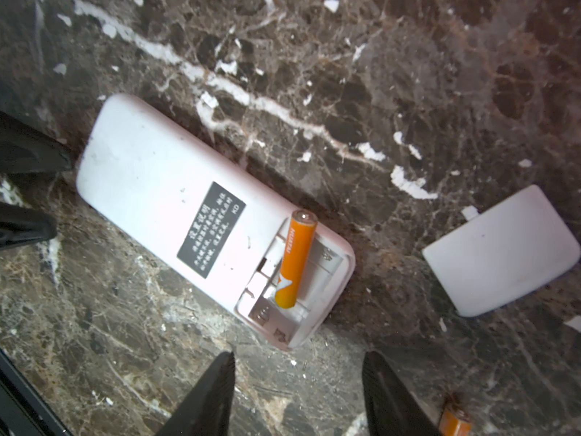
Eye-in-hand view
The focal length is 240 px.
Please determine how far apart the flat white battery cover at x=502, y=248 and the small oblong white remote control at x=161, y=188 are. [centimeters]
14.4 centimeters.
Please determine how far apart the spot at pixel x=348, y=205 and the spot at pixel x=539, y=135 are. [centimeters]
7.8 centimeters.
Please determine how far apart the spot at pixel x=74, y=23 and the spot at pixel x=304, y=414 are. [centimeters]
22.5 centimeters.
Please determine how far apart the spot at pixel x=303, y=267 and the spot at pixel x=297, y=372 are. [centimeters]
6.0 centimeters.
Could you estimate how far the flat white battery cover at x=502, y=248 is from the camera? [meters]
0.095 meters.
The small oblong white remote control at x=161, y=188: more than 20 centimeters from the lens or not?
No.
